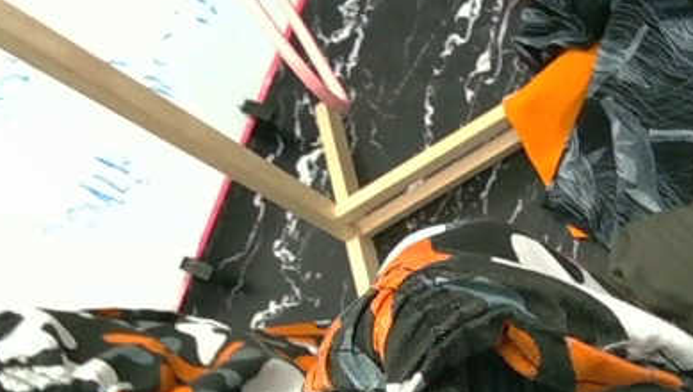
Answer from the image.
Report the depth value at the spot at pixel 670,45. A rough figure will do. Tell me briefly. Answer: Somewhere near 459 mm.
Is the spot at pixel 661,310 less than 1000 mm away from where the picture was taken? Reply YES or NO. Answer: YES
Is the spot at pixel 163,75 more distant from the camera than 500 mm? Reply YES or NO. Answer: YES
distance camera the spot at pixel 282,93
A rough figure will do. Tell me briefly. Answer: 783 mm or so.
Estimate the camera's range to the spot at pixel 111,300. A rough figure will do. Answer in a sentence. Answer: It's roughly 711 mm from the lens.
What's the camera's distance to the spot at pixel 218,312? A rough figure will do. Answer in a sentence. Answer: It's about 723 mm away.
